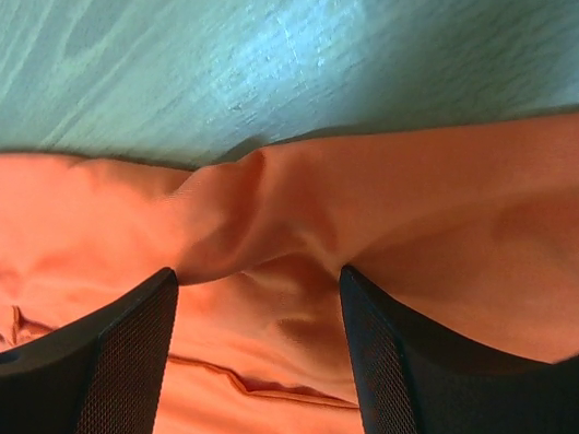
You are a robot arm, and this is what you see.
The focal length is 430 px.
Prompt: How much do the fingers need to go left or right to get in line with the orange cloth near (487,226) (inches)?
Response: 2.5 inches right

